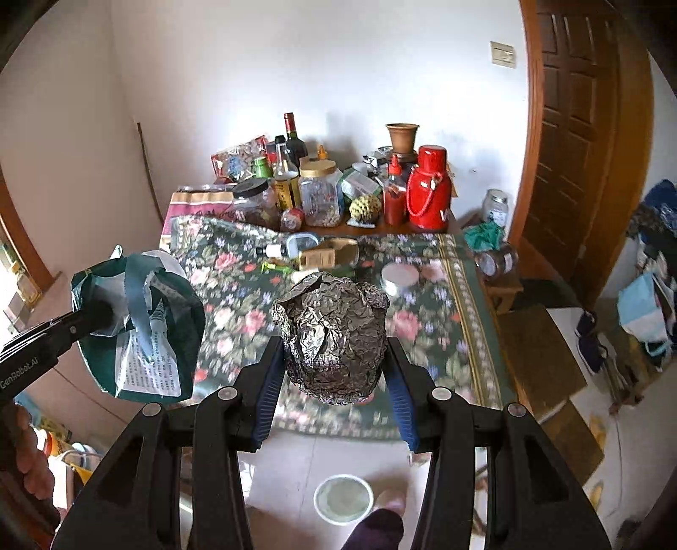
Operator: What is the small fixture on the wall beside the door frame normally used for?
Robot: Switching lights on and off
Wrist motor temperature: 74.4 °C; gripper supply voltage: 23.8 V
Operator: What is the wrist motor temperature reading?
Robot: 74.4 °C
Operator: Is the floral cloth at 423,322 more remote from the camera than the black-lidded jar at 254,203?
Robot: No
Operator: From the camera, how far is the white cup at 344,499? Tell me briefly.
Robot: 674 mm from the camera.
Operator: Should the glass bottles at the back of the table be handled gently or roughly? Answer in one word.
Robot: Gently
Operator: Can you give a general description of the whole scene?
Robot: A cluttered table covered with a dark floral cloth stands against a white wall, with jars, bottles and a red flask gathered along its back edge. In the foreground, black gripper jaws are around a crumpled ball of silvery foil, and a green and white bag is on the left. A brown door and assorted household items are on the right.
